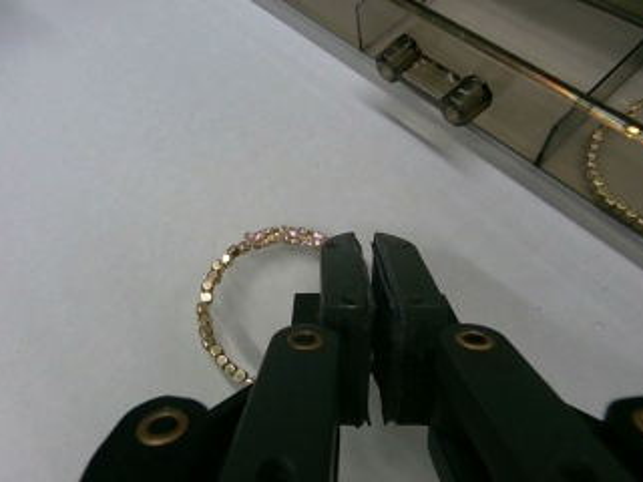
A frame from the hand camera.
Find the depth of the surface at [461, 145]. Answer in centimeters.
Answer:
13.1 centimeters
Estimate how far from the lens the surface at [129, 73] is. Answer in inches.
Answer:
6.6 inches
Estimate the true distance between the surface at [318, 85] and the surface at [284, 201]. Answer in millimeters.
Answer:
47 millimeters
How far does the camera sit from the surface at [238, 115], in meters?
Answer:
0.149 meters
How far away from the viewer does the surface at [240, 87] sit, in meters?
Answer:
0.155 meters
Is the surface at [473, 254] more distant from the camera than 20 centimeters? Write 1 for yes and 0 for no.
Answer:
0
